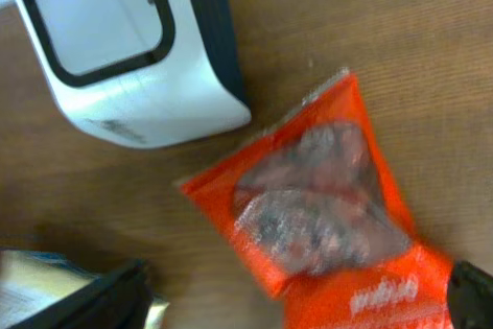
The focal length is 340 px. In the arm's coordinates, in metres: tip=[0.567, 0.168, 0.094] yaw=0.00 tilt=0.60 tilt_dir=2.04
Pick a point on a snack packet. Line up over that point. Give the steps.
Snack packet: pixel (304, 241)
Spot straight below the gripper: (344, 238)
Gap right in the picture ≈ -0.020 m
Gap up in the picture ≈ -0.002 m
Picture right, in the arm's axes = (cos(yaw), sin(yaw)) = (cos(0.00), sin(0.00)) = (1.000, 0.000)
Picture up, in the arm's axes = (-sin(yaw), cos(yaw)) = (0.000, 1.000)
Move = gap right · picture right + gap up · picture up = -0.020 · (1.000, 0.000) + (-0.002) · (0.000, 1.000) = (-0.020, -0.002) m
Target = tip + move = (0.567, 0.168) + (-0.020, -0.002) = (0.547, 0.166) m
Distance to move = √((-0.020)² + (-0.002)²) = 0.02010 m
Lined up before the move (within 0.02 m)? 0.02010 ≥ 0.02, so no
